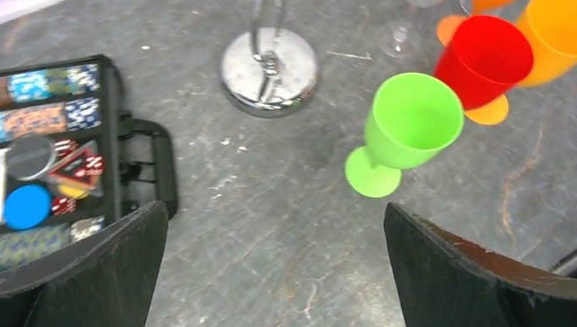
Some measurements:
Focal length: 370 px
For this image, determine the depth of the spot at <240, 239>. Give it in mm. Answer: 459 millimeters
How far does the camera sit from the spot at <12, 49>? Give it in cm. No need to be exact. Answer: 55 centimeters
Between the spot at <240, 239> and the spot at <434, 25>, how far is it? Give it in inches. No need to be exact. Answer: 18 inches
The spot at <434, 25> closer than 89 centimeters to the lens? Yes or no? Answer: yes
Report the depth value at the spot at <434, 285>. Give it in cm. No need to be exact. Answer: 10 centimeters
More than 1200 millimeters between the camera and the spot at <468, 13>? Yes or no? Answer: no
